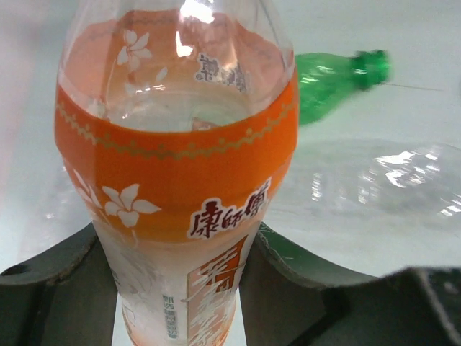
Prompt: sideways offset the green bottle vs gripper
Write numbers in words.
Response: twelve centimetres right

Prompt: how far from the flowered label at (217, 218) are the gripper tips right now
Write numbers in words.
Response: eight centimetres

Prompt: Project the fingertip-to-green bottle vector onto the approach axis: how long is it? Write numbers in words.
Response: thirteen centimetres

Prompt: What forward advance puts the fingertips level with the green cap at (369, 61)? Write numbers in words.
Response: fourteen centimetres

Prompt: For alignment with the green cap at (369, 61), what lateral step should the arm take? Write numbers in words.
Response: fifteen centimetres right

